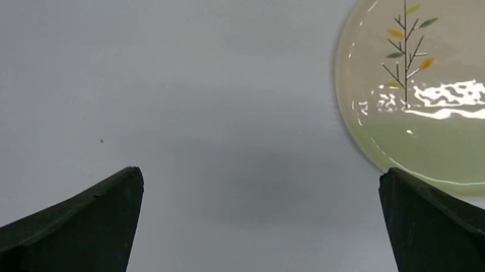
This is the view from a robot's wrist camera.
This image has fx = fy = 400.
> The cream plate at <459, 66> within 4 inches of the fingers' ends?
no
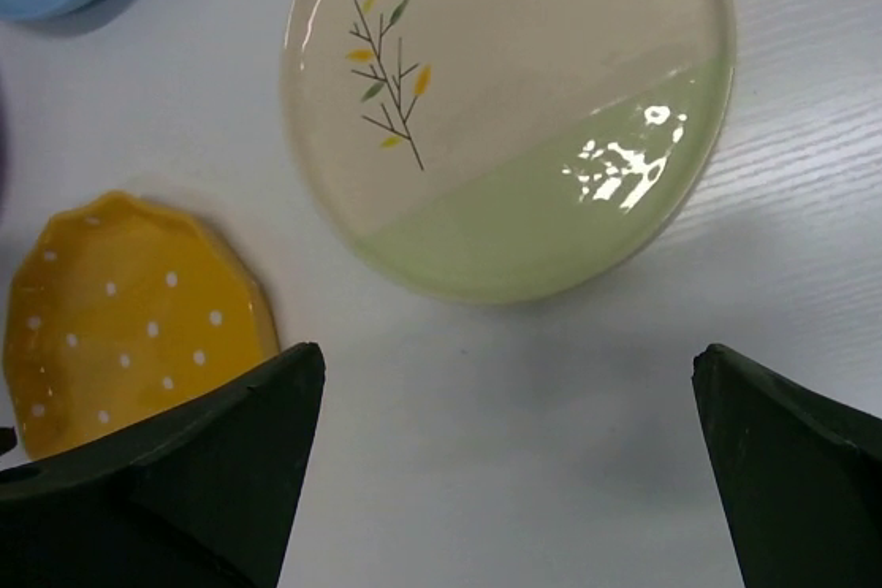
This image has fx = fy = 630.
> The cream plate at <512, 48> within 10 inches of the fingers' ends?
yes
